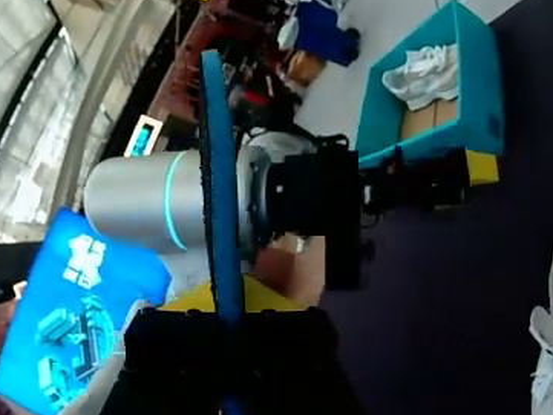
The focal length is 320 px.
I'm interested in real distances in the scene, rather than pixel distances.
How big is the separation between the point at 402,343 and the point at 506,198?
0.340 metres

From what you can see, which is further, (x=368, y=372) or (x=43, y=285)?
(x=43, y=285)

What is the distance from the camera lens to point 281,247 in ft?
11.134

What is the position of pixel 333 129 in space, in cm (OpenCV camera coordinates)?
(65.2, -86.3, 353.6)

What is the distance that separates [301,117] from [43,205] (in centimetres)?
508.0

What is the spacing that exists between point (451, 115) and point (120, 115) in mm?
7007

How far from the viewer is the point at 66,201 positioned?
545.8 cm

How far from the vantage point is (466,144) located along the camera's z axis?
50.0 cm

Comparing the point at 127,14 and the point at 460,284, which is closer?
the point at 460,284

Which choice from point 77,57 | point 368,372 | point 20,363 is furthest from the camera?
point 77,57

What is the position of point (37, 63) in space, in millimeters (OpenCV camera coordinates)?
(-4423, -2569, 4344)

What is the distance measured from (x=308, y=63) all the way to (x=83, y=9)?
15.149 feet

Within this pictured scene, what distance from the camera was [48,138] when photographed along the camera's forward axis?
4.963 meters

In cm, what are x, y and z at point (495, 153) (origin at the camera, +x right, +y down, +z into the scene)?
(40.8, -7.9, 49.0)

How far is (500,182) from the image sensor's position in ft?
1.562

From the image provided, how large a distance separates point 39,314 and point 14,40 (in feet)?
17.575

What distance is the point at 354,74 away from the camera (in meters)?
3.342

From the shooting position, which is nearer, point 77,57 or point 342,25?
point 342,25

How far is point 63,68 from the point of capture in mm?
4843

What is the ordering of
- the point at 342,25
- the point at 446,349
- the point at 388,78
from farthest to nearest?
the point at 342,25, the point at 388,78, the point at 446,349

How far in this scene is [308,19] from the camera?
124.59 inches

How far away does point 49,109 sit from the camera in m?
4.875

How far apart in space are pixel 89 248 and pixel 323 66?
13.623 feet
